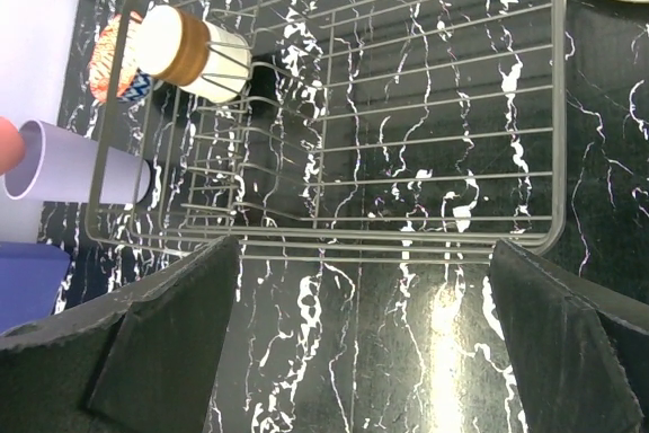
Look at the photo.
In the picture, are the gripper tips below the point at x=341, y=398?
no

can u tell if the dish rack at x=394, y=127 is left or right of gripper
right

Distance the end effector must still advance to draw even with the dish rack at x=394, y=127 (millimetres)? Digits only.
207

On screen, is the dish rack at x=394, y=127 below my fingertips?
no

